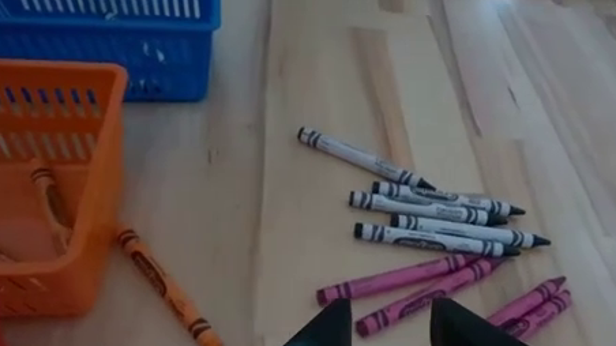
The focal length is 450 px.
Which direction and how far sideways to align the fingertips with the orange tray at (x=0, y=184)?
18.7 centimetres to the left
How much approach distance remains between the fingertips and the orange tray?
12.2 centimetres
